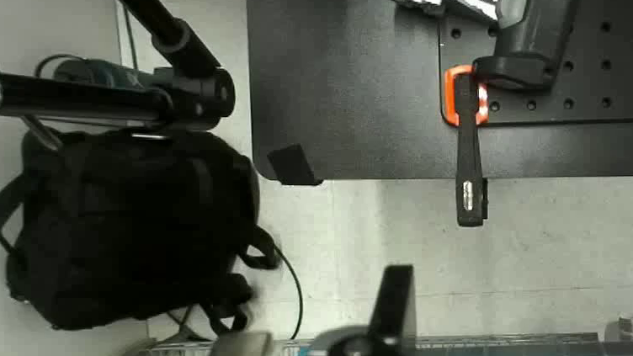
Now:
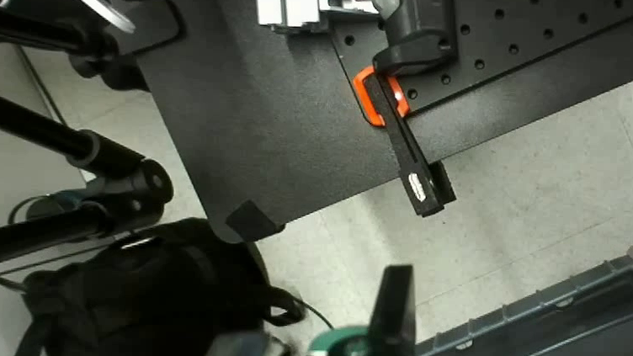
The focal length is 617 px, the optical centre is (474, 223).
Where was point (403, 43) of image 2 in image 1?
[510, 57]
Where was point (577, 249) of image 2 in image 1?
[560, 304]
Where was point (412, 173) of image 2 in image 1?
[467, 181]
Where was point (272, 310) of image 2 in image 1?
[249, 248]
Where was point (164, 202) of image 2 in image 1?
[222, 115]
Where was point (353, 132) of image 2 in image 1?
[422, 119]
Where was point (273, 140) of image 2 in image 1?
[344, 97]
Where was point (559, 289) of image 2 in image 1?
[582, 349]
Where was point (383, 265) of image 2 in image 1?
[371, 248]
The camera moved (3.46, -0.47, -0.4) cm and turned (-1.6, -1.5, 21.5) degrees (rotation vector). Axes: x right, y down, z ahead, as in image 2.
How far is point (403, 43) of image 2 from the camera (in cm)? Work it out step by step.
Match in image 1: (510, 57)
Lens distortion: small
Corrected for the turn = (510, 57) rotated by (1.6, 1.5, -21.5) degrees = (459, 34)
Parallax in x = 459 - 403 = 56 px
Pixels from centre = 459 - 474 = -15 px
Depth = (focal length * move right - pixels from centre * move ahead) / parallax = (617 * 3.46 - (-15) * (-0.4)) / 56 = (2134.82 - 6) / 56 = 2128.82 / 56 = 38.0 cm
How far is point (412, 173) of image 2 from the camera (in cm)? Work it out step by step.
Match in image 1: (467, 181)
Lens distortion: small
Corrected for the turn = (467, 181) rotated by (1.6, 1.5, -21.5) degrees = (465, 167)
Parallax in x = 465 - 412 = 53 px
Pixels from centre = 465 - 474 = -9 px
Depth = (focal length * move right - pixels from centre * move ahead) / parallax = (617 * 3.46 - (-9) * (-0.4)) / 53 = (2134.82 - 3.6) / 53 = 2131.22 / 53 = 40.2 cm
